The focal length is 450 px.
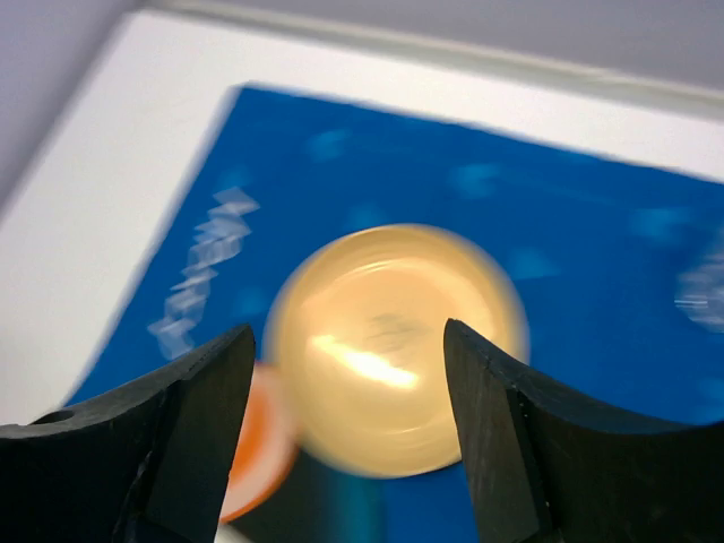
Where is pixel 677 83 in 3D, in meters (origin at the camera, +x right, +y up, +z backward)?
(0.270, 0.166, -0.382)

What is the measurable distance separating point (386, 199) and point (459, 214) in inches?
2.72

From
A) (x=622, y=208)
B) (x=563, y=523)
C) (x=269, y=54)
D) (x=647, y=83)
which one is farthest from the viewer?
(x=269, y=54)

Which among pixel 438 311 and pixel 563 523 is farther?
pixel 438 311

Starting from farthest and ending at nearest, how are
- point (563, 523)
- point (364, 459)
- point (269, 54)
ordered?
1. point (269, 54)
2. point (364, 459)
3. point (563, 523)

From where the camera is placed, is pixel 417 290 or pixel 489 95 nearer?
pixel 417 290

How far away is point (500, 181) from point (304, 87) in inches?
9.33

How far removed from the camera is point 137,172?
1.667 feet

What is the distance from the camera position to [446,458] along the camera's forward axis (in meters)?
0.321

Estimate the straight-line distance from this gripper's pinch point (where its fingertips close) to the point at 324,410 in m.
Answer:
0.233

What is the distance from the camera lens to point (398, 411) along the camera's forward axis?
0.354 metres

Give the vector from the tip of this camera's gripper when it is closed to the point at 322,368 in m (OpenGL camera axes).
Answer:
(-0.030, -0.060, -0.229)

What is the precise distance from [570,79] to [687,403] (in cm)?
29.0

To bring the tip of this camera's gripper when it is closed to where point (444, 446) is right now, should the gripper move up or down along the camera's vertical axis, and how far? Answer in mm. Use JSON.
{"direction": "down", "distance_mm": 108}

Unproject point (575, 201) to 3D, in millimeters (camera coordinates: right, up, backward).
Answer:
(175, 60, -369)

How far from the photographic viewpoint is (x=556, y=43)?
413 mm

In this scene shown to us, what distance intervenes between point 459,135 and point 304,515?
0.354m

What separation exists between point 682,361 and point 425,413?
0.620ft

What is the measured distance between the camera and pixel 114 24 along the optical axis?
606 millimetres

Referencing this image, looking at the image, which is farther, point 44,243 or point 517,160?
point 44,243

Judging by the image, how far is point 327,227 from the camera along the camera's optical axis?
421mm

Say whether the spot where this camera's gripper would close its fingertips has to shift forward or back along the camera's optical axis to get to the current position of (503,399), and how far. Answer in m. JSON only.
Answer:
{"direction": "back", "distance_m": 0.063}

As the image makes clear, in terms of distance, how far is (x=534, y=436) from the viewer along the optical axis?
2.81 inches

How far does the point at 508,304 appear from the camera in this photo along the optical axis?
34.5cm

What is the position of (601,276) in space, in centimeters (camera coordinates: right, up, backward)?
(18.5, -0.1, -34.7)

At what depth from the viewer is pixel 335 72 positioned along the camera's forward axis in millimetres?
478

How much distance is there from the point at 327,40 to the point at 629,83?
1.013 feet
